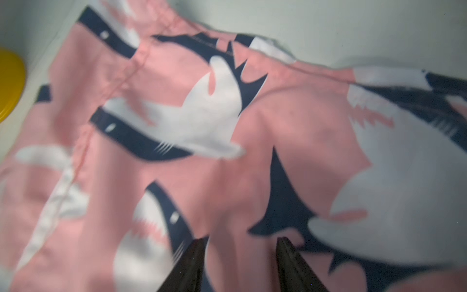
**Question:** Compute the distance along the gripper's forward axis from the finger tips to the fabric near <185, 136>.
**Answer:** 53 mm from the fingertips.

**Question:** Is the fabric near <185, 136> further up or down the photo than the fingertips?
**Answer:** In the photo, the fabric near <185, 136> appears further up.

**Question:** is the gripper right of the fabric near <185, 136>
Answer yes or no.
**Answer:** Yes

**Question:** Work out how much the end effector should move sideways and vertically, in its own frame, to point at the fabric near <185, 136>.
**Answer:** Move the gripper 38 mm to the left and 41 mm up.

